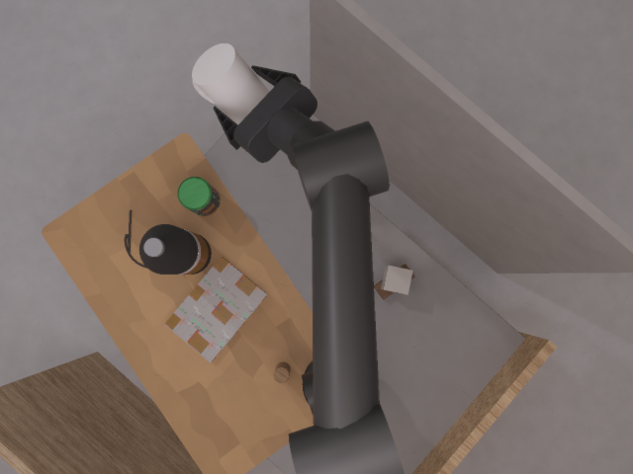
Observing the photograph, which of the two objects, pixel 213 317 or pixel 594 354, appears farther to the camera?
pixel 594 354

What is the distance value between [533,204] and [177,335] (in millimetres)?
767

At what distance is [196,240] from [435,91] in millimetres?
516

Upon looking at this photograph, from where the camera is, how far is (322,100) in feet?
5.794

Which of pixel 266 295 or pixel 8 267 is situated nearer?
pixel 266 295

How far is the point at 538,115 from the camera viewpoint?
2.026m

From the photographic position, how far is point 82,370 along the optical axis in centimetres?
175.0

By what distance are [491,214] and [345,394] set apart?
94.5 cm

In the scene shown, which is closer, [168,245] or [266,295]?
[168,245]

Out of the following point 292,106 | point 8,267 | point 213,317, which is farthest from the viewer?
point 8,267

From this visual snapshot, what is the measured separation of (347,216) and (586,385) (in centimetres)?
154.5

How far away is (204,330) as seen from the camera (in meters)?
1.284

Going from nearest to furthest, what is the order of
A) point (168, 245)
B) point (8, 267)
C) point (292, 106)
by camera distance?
1. point (292, 106)
2. point (168, 245)
3. point (8, 267)

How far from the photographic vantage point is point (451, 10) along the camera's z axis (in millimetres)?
2045

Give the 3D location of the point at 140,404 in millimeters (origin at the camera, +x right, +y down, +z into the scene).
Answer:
(-524, 501, 1860)

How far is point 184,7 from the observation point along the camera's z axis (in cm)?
203.7

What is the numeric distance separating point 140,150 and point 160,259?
107.3 centimetres

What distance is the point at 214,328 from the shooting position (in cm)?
128.5

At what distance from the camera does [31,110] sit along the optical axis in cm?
201.2

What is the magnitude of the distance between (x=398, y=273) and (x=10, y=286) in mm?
1355

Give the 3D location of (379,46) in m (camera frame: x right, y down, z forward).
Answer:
(0.115, -0.347, 1.137)

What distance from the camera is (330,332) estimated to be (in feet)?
2.316

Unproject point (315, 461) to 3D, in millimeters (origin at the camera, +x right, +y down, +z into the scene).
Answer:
(-2, 231, 640)
